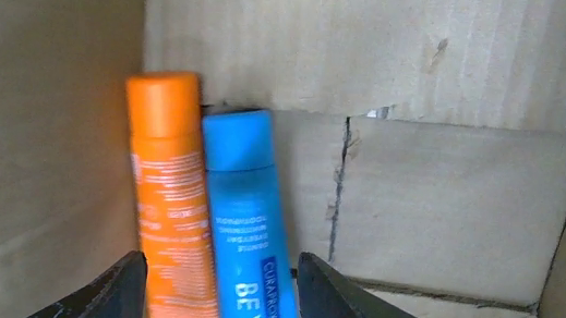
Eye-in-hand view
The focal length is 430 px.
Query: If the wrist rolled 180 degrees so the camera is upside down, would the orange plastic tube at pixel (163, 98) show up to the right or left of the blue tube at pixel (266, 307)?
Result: right
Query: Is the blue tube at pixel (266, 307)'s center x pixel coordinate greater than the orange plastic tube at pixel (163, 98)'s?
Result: yes
